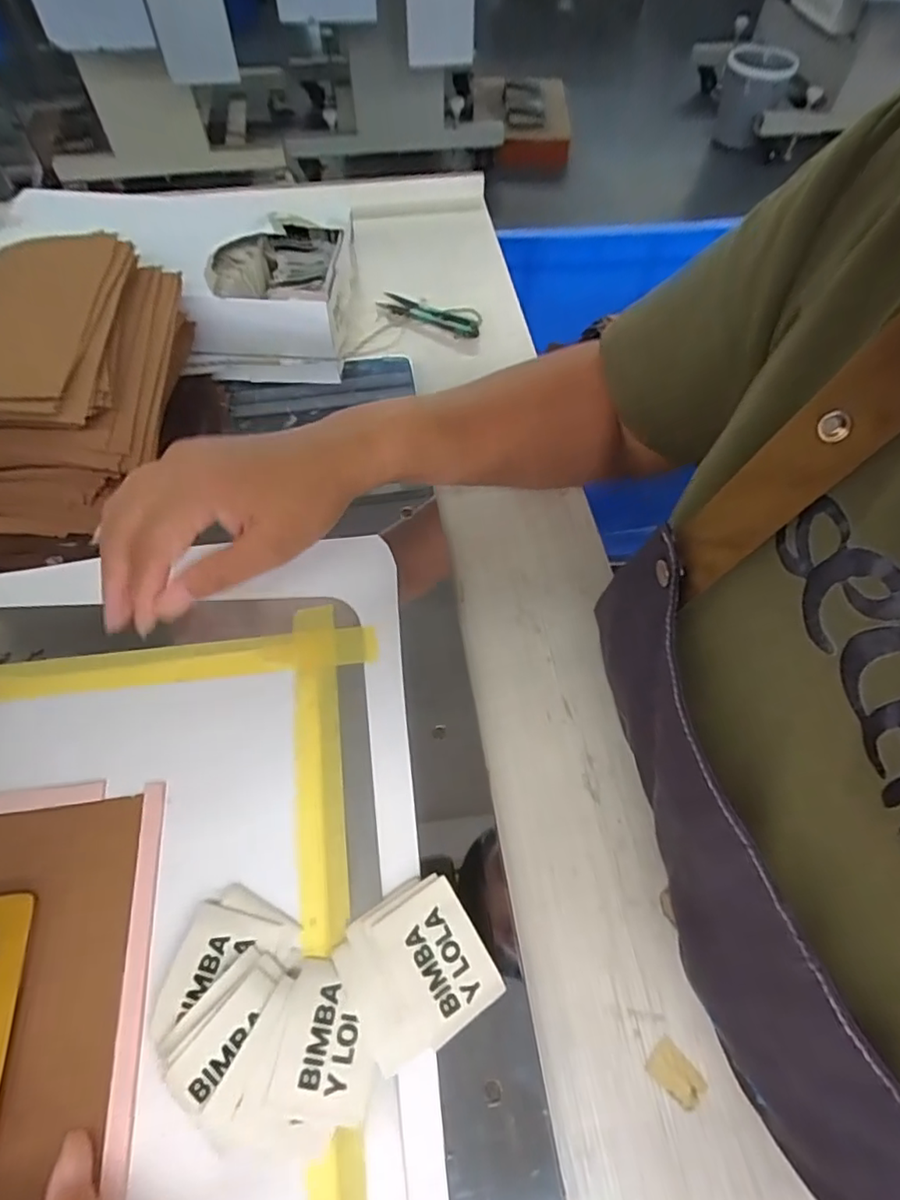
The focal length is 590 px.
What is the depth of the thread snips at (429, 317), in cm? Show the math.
Endpoints: (378, 306), (480, 326)
Actual size ≈ 9.4 cm
Size in pixels = sqrt((480 - 378)^2 + (326 - 306)^2) = 104 px
Distance from the camera = focal length * actual size / size in pixels = 590 * 9.4 / 104 = 53.3 cm
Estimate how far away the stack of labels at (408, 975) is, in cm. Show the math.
Endpoints: (374, 907), (450, 1039)
Actual size ≈ 7.0 cm
Size in pixels = sqrt((450 - 374)^2 + (1039 - 907)^2) = 152 px
Distance from the camera = focal length * actual size / size in pixels = 590 * 7.0 / 152 = 27.2 cm
